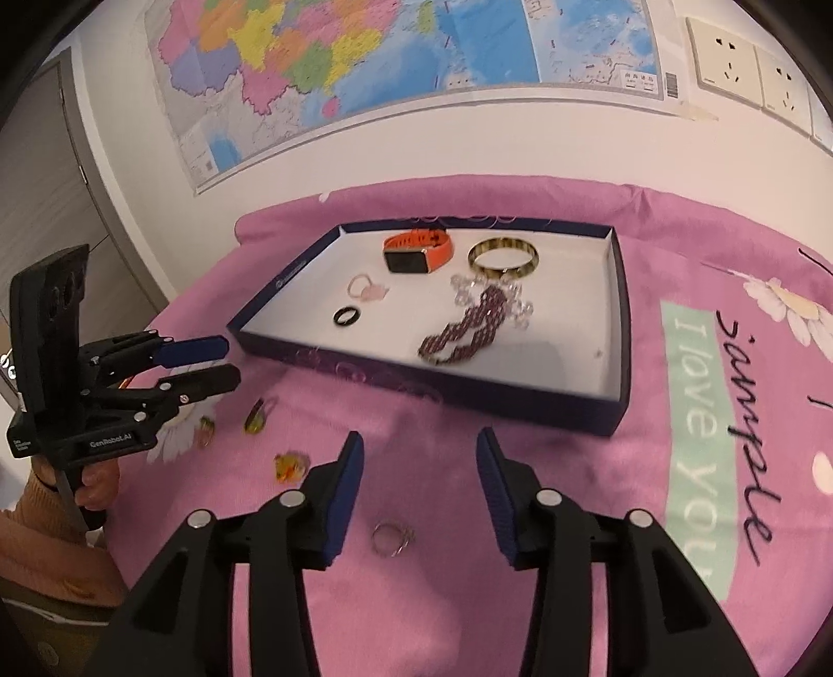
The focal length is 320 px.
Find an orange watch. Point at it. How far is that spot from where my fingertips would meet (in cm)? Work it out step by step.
Where the fingertips would meet: at (421, 448), depth ≈ 12.9 cm
Orange watch: at (420, 250), depth ≈ 26.0 cm
Forward = object depth - fingertip depth = 26.0 - 12.9 = 13.1 cm
Right of the fingertips ≈ 0.1 cm
Down from the fingertips ≈ -13.0 cm
Total distance = √(forward² + right² + down²) = √(13.1² + 0.1² + (-13.0)²) = 18.5 cm
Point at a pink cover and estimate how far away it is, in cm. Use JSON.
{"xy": [446, 610], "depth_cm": 10.4}
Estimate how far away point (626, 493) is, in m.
0.117
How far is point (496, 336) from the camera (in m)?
0.205
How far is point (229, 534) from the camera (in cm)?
6.4
